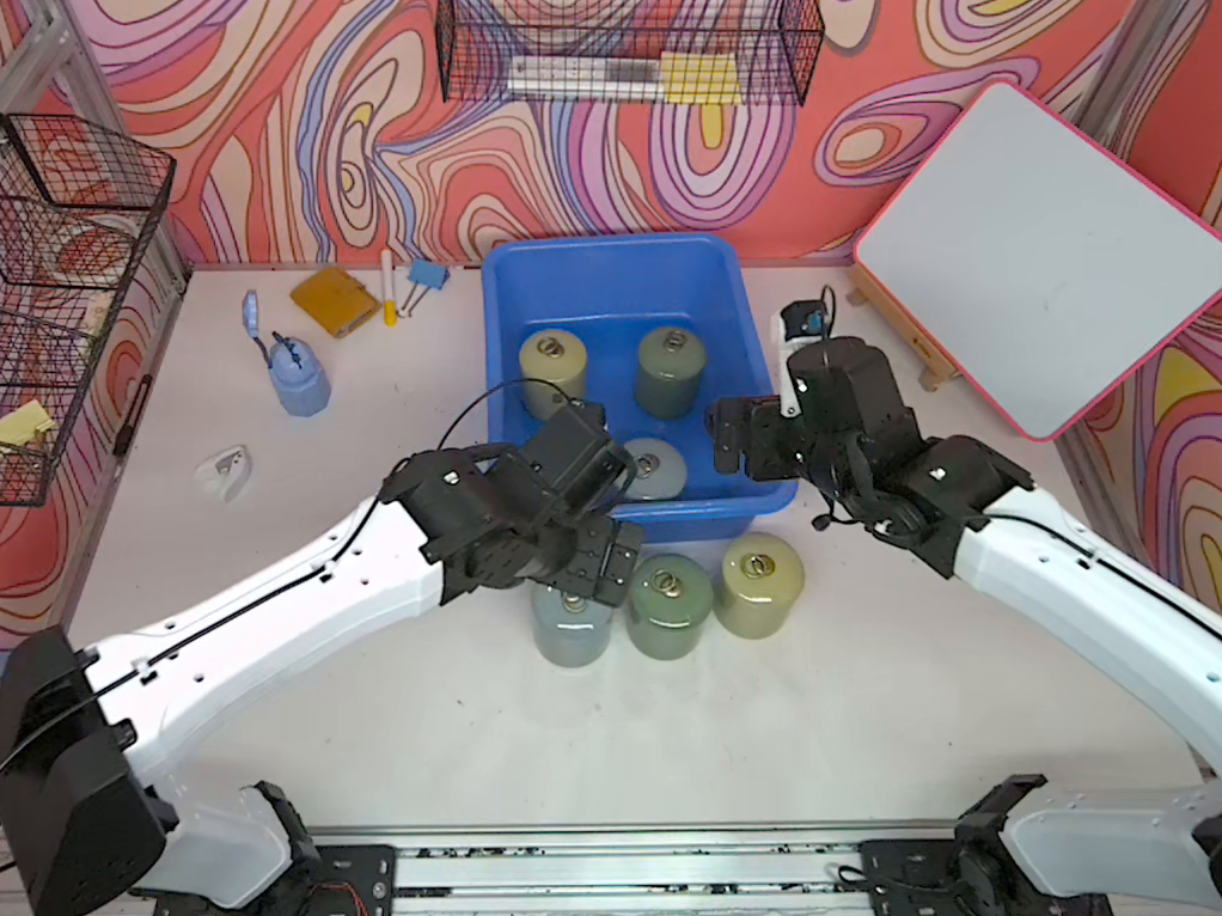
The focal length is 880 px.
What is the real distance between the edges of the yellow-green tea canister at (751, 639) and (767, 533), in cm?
11.8
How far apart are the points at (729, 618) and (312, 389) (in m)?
0.538
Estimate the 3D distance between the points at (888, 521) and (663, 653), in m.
0.390
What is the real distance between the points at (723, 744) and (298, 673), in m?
0.506
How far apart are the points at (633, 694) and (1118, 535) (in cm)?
60.4
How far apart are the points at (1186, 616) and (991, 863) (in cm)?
31.1
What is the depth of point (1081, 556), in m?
0.501
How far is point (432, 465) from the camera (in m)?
0.538
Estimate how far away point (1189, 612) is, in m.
0.464
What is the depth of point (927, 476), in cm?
56.3
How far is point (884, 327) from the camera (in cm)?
115.4
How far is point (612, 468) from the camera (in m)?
0.588
